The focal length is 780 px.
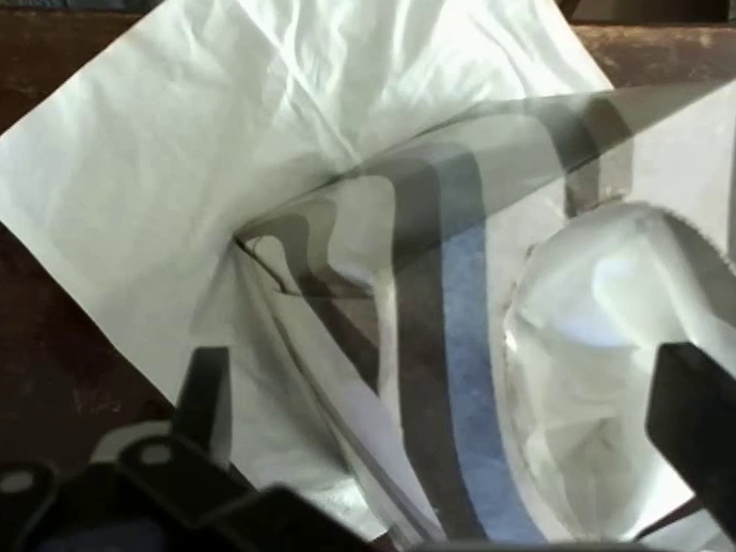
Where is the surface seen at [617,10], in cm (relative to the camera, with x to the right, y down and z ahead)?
(38.0, -40.9, 124.2)

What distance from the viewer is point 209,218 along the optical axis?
275 mm

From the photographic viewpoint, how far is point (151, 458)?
0.365ft

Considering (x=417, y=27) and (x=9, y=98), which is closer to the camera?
(x=9, y=98)

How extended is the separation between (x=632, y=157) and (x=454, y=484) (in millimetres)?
81

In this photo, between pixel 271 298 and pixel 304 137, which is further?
pixel 304 137

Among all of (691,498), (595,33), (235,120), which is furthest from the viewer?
(595,33)

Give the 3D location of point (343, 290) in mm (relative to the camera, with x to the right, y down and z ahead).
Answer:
(-6, 3, 175)

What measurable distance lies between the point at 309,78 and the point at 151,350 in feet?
0.372

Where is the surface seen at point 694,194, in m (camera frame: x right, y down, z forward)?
(0.072, -0.018, 0.182)

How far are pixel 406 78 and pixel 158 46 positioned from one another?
3.59 inches

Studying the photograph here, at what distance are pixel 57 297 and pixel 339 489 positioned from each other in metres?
0.131

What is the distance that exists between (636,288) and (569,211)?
1.05 inches

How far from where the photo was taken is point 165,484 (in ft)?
0.350

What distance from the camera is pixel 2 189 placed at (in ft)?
0.825

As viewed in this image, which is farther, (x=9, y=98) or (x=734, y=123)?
(x=9, y=98)

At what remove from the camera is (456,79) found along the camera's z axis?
0.301m

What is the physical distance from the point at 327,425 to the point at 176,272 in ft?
0.256

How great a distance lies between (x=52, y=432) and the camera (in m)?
0.274

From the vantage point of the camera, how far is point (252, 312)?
0.933 feet

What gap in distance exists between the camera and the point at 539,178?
177 millimetres

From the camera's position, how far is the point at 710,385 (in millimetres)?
143

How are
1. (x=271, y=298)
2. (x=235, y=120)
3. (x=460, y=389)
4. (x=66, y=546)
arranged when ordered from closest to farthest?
(x=66, y=546) → (x=460, y=389) → (x=271, y=298) → (x=235, y=120)
